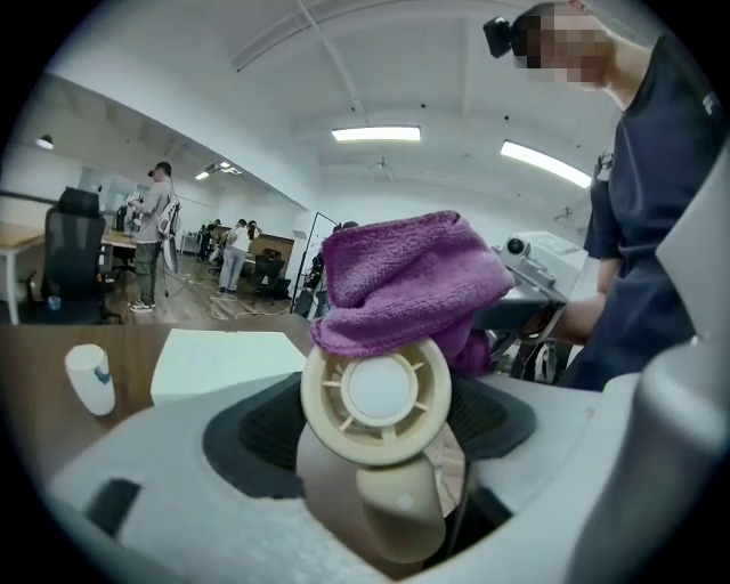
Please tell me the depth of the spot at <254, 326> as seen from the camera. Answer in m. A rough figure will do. About 0.59 m.
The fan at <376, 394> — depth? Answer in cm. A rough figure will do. About 7 cm.
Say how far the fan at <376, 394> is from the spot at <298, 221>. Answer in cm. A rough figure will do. About 429 cm.
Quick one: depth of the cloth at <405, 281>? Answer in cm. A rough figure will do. About 7 cm.
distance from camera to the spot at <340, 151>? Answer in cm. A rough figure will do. About 288 cm.
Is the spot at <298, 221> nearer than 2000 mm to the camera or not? No.
